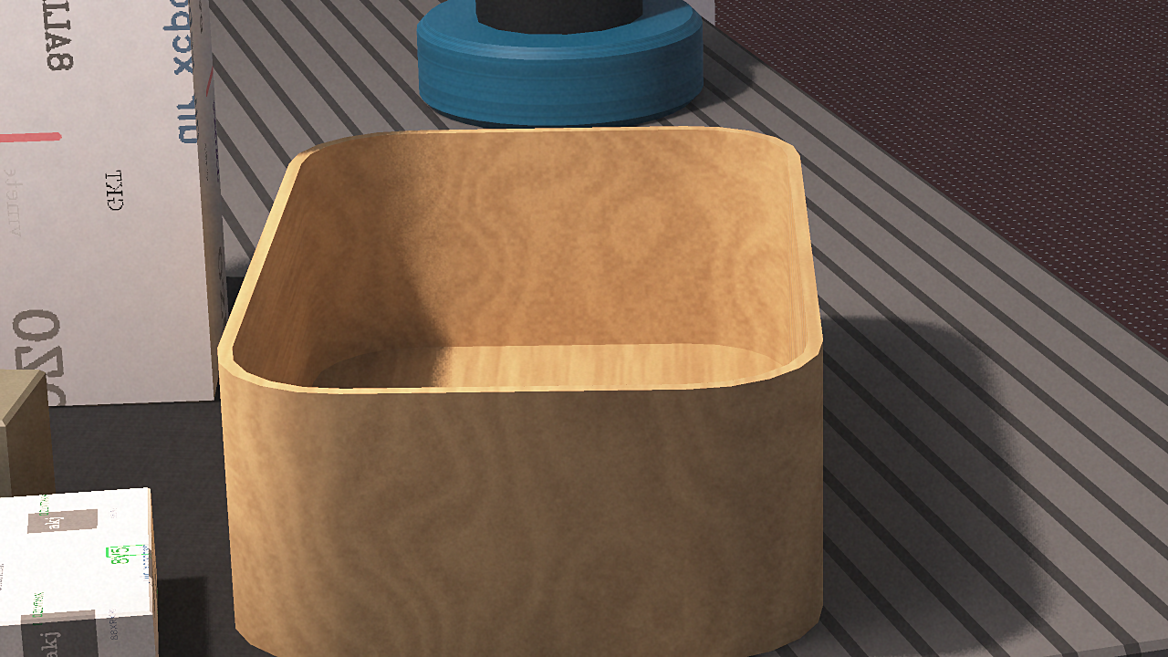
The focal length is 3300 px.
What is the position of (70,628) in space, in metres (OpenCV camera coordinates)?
(-0.127, 0.074, 0.816)

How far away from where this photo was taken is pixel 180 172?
39.77 inches

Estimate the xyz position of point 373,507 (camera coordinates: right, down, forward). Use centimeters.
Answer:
(-5.3, 4.5, 83.5)

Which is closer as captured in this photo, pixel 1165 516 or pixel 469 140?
pixel 1165 516

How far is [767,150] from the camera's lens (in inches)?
40.60

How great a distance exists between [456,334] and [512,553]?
0.784ft

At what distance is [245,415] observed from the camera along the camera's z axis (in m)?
0.840

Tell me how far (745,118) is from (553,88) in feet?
0.267

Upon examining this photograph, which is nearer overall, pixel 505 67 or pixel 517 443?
pixel 517 443

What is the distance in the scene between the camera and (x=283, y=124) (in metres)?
1.340

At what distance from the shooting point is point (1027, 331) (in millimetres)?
1082

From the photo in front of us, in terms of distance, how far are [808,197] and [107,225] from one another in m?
0.314

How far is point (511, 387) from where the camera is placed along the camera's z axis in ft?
2.710

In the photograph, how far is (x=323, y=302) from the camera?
1.047 m

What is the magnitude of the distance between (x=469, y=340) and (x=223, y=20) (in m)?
0.480

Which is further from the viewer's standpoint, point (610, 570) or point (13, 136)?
point (13, 136)

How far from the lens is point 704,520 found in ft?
2.736
